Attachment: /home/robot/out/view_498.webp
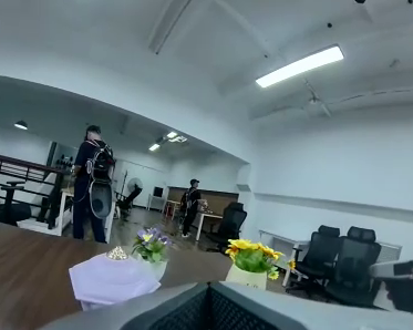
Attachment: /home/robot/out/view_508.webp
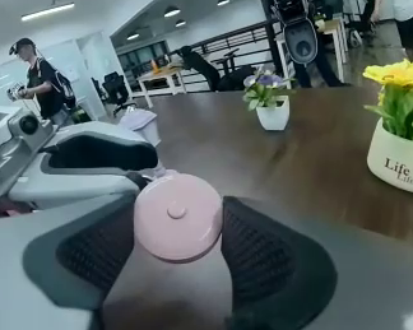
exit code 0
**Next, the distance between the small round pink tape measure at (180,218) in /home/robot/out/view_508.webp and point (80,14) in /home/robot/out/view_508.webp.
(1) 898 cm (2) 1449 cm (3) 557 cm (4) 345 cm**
3

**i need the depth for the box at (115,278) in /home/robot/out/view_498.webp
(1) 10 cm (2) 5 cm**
1

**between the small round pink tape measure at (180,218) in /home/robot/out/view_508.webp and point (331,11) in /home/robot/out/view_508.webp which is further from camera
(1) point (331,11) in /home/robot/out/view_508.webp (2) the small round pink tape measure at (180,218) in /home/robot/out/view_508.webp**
1

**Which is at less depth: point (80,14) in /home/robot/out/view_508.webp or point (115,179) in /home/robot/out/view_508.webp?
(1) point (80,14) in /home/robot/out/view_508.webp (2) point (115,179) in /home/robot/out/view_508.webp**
2

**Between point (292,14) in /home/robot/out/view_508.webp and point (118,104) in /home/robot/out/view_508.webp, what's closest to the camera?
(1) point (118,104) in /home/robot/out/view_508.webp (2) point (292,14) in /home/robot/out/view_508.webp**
2

